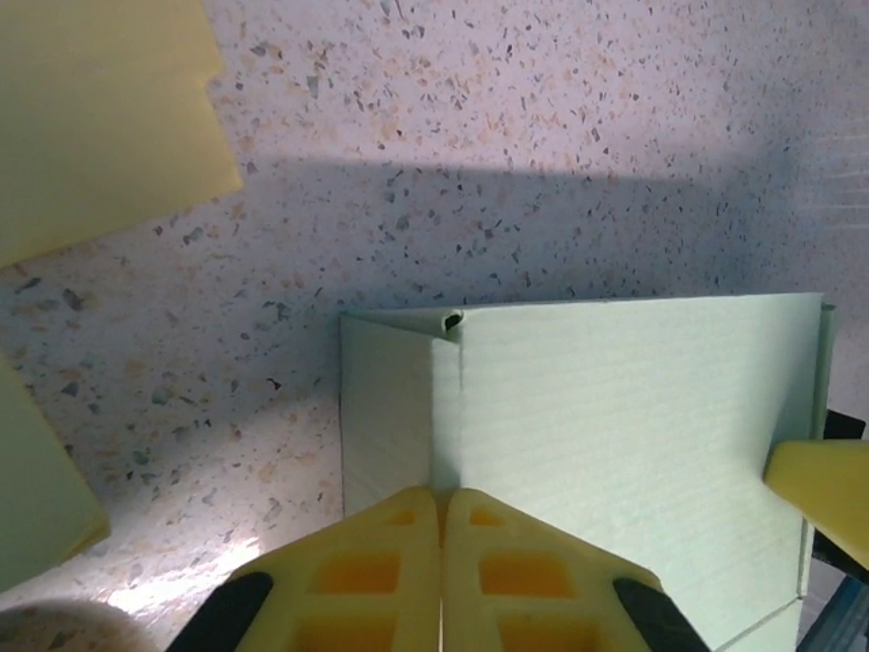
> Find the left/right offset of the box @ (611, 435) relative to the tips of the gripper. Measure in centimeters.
That's 3.7 centimeters to the right.
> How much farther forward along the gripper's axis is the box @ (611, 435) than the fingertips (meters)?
0.025 meters from the fingertips.
